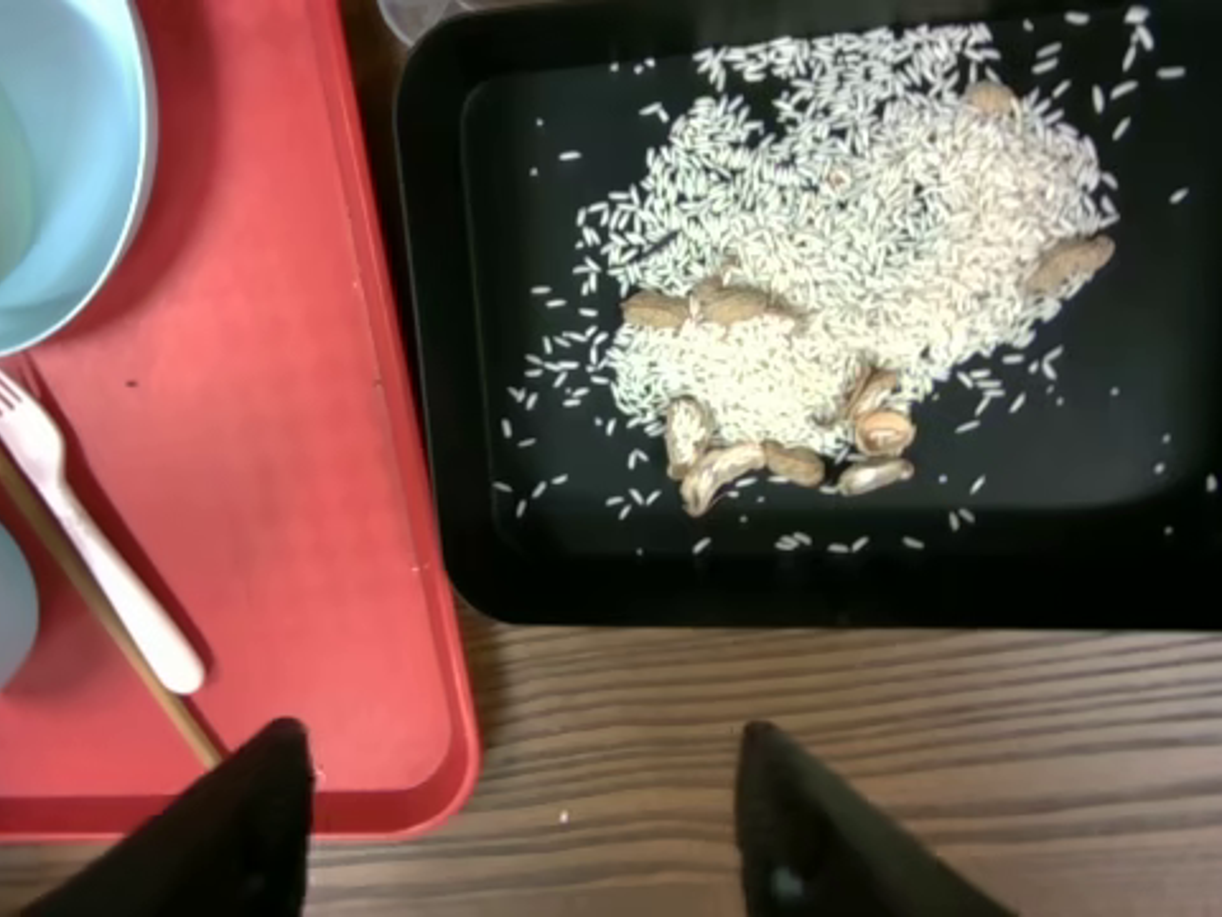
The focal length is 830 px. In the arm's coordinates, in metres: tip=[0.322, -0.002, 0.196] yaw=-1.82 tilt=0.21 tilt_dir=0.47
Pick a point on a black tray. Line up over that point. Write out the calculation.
Black tray: pixel (1103, 546)
Where the gripper would land: (607, 405)
Gap right in the picture ~ 0.166 m
Gap up in the picture ~ -0.041 m
Picture right, in the arm's axes = (cos(yaw), sin(yaw)) = (cos(-1.82), sin(-1.82)) = (-0.247, -0.969)
Picture up, in the arm's axes = (-sin(yaw), cos(yaw)) = (0.969, -0.247)
Move = gap right * picture right + gap up * picture up = 0.166 * (-0.247, -0.969) + (-0.041) * (0.969, -0.247) = (-0.081, -0.151) m
New position = tip + move = (0.322, -0.002) + (-0.081, -0.151) = (0.241, -0.153) m
Distance to move = sqrt((-0.081)**2 + (-0.151)**2) = 0.171 m
Lined up before the move (within 0.02 m)? 0.171 >= 0.02, so no
